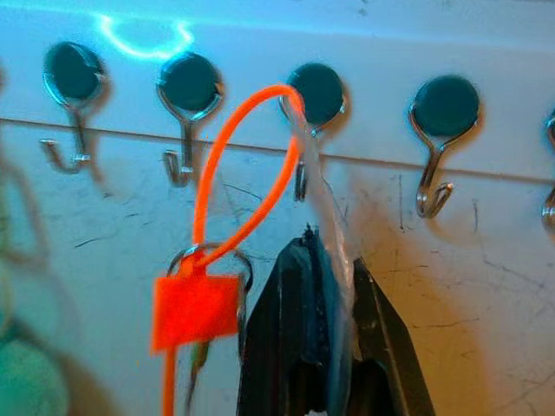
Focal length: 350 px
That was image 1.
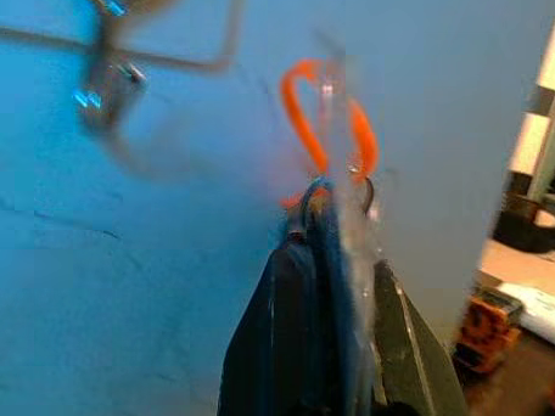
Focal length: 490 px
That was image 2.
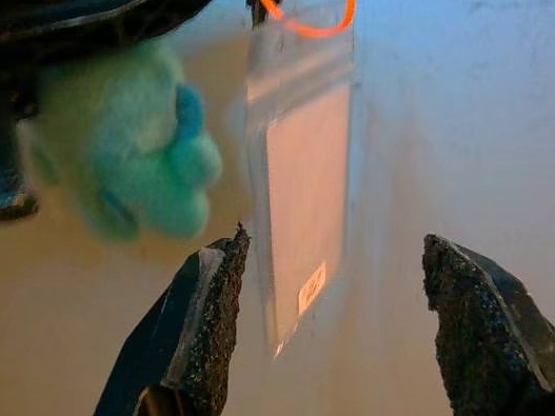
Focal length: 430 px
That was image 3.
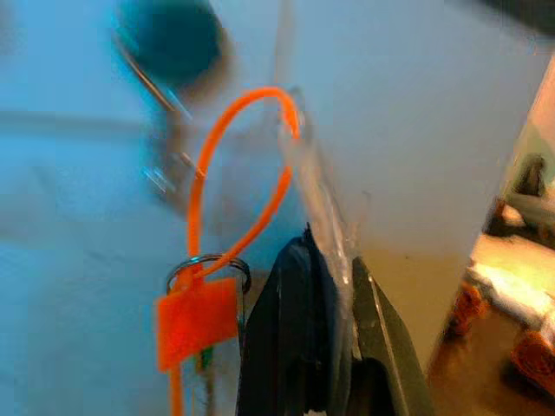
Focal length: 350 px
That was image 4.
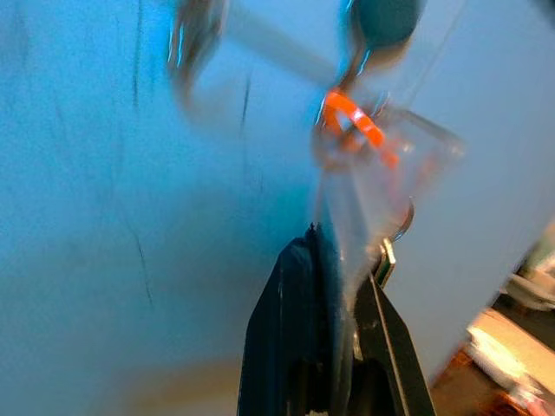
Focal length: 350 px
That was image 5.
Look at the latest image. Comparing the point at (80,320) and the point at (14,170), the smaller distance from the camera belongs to the point at (14,170).
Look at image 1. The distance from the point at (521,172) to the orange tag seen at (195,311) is 116 mm.
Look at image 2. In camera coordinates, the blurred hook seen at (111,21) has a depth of 97 mm.
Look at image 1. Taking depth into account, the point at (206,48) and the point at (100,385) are 146 mm apart.
